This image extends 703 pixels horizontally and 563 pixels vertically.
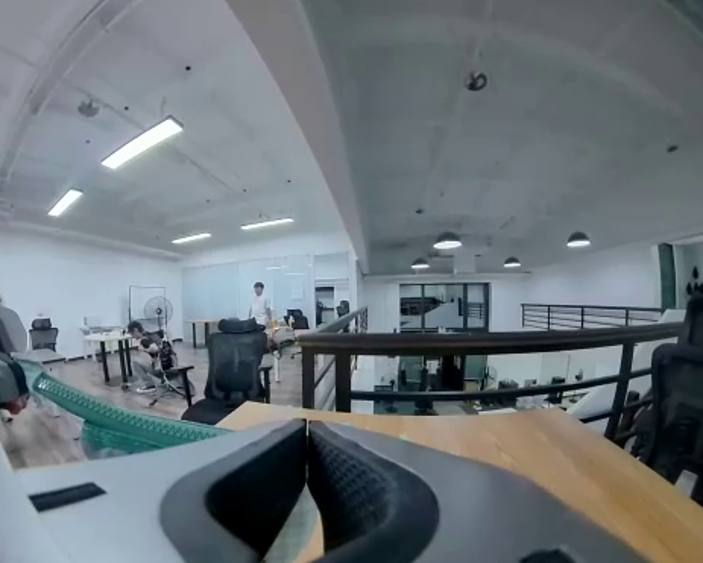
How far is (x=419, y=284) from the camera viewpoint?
675.5cm

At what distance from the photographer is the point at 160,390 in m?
2.130

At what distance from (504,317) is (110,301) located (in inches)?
404.67

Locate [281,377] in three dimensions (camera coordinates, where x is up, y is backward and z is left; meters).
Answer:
(-1.537, -3.351, 1.099)

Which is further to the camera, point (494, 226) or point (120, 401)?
point (494, 226)

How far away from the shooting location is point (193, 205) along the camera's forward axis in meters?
4.259

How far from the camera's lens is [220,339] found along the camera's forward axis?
166.9 cm

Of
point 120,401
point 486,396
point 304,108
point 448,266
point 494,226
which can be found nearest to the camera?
point 486,396

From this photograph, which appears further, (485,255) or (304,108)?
(485,255)

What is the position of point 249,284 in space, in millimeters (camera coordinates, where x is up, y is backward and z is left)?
(-40, -4947, 2333)

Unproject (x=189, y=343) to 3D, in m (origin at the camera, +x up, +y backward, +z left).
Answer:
(-1.468, -4.582, 3.936)

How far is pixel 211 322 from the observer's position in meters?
4.521

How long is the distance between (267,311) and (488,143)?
15.611 ft

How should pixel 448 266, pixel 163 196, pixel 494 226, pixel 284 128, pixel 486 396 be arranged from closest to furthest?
pixel 486 396 < pixel 284 128 < pixel 163 196 < pixel 494 226 < pixel 448 266

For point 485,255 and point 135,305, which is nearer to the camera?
point 135,305

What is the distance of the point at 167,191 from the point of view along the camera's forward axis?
11.673ft

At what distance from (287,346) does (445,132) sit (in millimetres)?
3422

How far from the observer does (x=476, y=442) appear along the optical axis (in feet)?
1.729

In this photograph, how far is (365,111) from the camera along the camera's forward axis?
253.8 cm

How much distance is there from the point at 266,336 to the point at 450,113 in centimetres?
337.2

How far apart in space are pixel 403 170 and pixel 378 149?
2.293ft

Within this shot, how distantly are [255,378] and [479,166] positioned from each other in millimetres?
4502

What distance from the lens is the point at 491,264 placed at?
639.9cm
